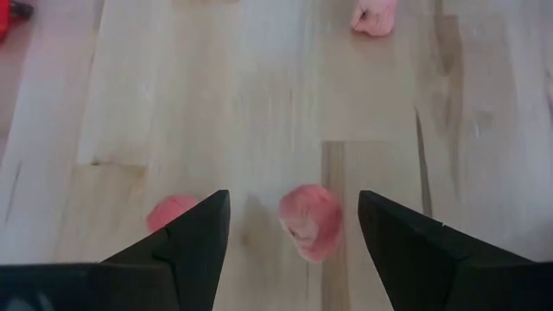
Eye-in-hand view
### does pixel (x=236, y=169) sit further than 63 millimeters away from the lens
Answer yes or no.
yes

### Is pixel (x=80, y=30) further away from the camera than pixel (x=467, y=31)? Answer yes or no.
yes

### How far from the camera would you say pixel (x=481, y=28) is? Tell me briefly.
I'd estimate 133 millimeters.

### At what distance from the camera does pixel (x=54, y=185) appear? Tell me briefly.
Approximately 149 millimeters.

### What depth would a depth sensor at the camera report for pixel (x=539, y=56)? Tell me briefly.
127 millimeters, roughly.

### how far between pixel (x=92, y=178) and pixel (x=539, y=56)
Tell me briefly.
About 225 millimeters, straight-line.

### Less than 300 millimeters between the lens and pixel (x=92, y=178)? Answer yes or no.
yes

